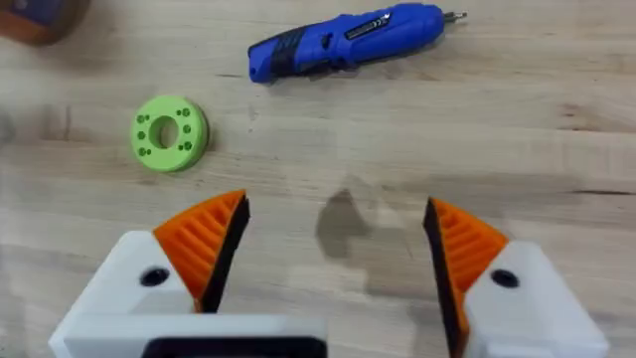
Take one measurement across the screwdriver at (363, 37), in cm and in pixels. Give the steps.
True span ≈ 23.4 cm
Edge pixels: (249, 62), (465, 15)
Apparent span = √((465 − 249)² + (62 − 15)²) = 221 px
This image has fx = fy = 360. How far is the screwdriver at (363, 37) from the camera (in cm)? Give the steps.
Depth = focal length × true span / apparent span = 360 × 23.4 / 221 = 38.1 cm
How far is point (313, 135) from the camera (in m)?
0.403
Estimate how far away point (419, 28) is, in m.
0.350
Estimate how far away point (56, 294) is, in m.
0.444
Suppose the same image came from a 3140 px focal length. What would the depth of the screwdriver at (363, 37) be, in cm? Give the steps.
Depth = focal length × true span / apparent span = 3140 × 23.4 / 221 = 332.5 cm
